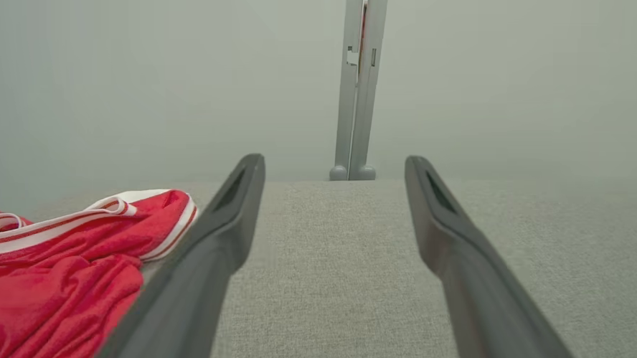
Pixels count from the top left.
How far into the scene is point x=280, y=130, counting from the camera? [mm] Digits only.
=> 734
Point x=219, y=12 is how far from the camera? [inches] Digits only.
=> 24.1
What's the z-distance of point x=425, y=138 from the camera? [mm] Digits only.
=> 778
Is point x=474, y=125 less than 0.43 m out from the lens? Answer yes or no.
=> no
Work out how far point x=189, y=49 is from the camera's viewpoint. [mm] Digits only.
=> 637
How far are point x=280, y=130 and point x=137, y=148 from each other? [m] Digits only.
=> 0.295
